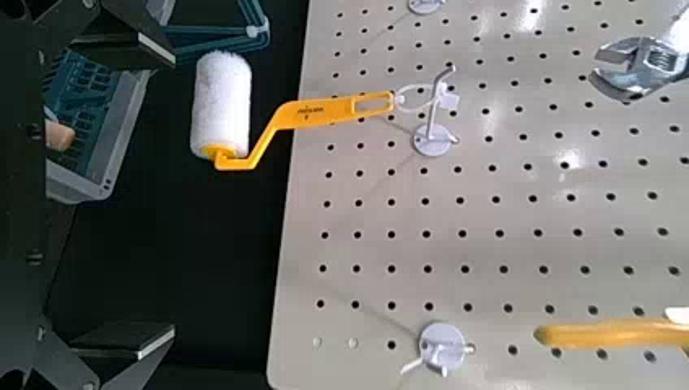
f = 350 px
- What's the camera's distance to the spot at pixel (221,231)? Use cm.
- 35.2cm
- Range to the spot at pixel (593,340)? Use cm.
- 17.3cm
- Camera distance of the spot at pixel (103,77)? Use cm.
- 30.8cm
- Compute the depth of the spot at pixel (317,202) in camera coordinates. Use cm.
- 32.0cm
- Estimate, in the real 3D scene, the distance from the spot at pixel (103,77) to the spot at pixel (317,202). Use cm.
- 22.0cm
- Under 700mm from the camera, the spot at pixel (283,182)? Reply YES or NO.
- YES
